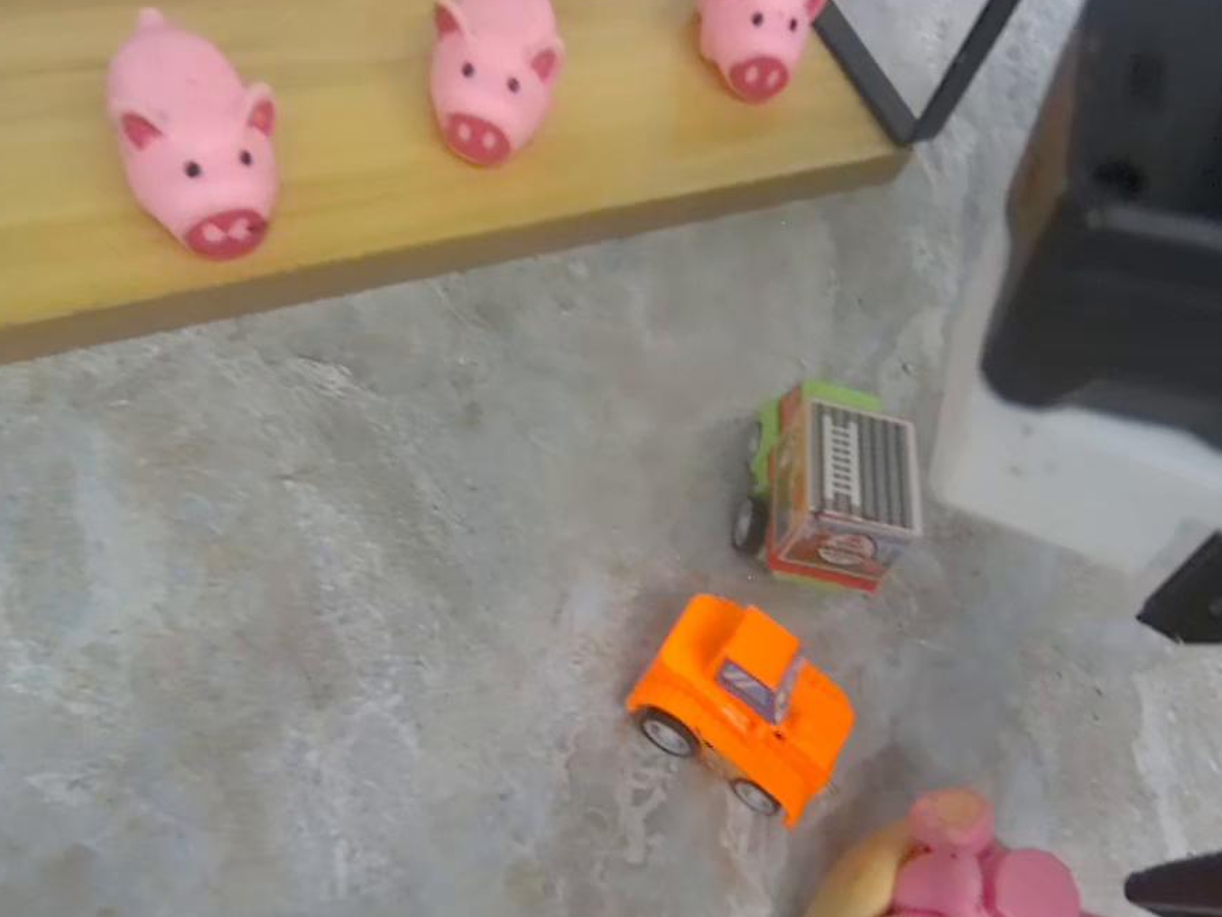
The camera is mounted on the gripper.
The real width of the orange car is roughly three centimetres.
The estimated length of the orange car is four centimetres.
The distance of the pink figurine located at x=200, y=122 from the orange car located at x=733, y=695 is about sixteen centimetres.
